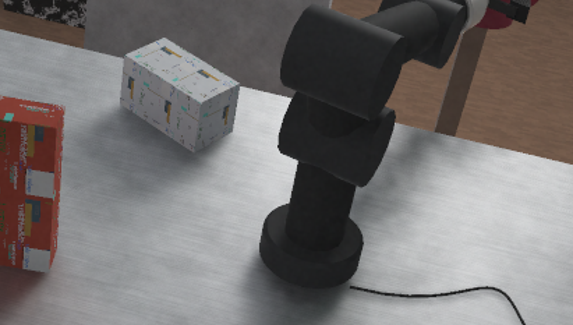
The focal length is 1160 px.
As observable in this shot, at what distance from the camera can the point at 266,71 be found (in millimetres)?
2691

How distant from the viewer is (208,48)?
2.68 metres

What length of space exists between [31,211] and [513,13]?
2.312 ft

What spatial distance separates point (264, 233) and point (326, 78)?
23.6cm

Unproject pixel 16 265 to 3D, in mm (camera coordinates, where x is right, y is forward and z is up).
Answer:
(-268, 1143, -102)

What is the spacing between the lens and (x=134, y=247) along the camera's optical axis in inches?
47.18

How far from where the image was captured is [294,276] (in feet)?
3.88

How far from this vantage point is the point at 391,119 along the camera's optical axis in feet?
3.69

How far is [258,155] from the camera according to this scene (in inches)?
53.55

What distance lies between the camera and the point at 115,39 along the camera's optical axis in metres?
2.72

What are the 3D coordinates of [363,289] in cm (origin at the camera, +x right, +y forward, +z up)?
(7.8, 120.1, -13.0)

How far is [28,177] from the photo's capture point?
42.39 inches

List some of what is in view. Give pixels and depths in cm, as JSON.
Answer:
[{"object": "box", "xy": [179, 94], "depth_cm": 131.9}]

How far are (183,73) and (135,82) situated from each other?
0.200 ft
